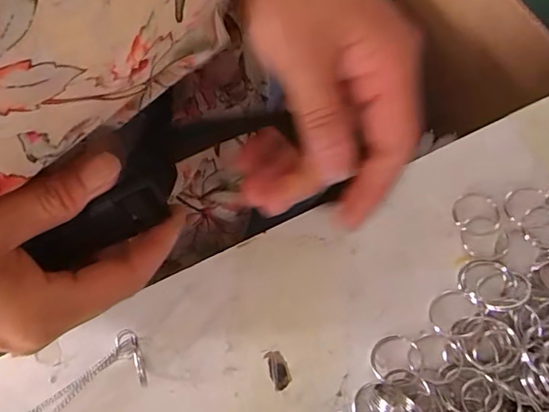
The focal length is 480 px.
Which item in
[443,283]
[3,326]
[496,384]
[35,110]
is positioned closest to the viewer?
[35,110]

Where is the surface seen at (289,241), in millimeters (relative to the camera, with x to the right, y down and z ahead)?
(8, 19, 257)

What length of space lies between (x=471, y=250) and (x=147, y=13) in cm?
19.6

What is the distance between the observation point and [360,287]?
9.83 inches

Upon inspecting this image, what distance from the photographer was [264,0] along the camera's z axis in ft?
0.613

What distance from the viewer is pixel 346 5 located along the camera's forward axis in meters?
0.187

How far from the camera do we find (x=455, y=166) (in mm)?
270

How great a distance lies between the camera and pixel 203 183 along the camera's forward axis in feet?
0.945

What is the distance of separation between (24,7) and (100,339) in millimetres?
168

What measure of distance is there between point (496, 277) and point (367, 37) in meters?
0.140

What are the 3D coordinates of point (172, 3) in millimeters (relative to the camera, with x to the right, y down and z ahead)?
(-33, -65, 151)

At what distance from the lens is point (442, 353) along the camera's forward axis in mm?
241

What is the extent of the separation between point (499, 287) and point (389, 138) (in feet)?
0.343

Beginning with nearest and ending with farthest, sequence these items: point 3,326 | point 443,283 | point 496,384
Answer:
point 3,326
point 496,384
point 443,283

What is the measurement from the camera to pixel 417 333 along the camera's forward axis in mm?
244

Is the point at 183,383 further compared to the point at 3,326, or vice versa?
the point at 183,383

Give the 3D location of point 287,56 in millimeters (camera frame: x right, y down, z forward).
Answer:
(5, -60, 193)

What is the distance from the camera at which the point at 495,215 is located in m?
0.259

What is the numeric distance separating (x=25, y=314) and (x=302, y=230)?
0.141 m

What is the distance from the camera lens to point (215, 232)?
0.298m

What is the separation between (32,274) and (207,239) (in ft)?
0.437
